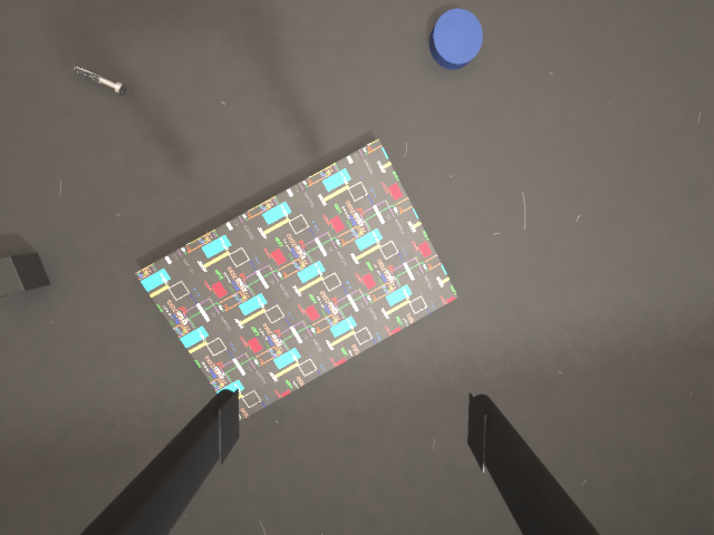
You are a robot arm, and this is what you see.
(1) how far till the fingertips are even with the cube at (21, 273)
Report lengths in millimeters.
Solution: Approx. 136 millimeters.
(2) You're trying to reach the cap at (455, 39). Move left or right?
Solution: Confirmed: right.
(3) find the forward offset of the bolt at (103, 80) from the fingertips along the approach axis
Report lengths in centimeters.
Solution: Approx. 15.0 centimeters.
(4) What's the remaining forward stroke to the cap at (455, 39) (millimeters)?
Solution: Roughly 179 millimeters ahead of the tips.
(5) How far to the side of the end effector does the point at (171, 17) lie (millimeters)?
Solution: 153 millimeters left to line up with the point at (171, 17).
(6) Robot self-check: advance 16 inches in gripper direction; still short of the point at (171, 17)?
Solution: no
